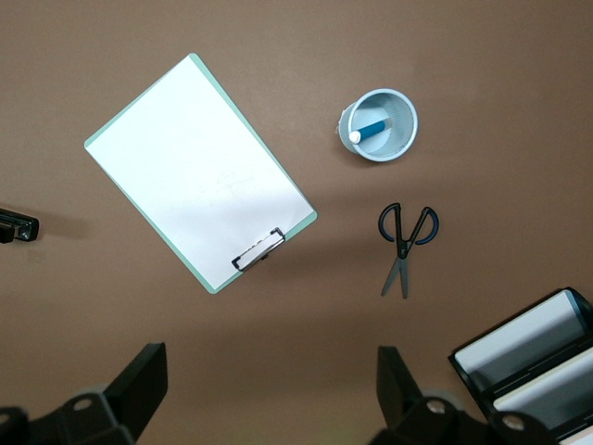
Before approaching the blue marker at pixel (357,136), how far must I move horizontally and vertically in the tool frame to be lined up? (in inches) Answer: Right: 3.3 inches; up: 5.3 inches.
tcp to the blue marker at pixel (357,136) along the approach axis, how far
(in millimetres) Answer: 289 millimetres.
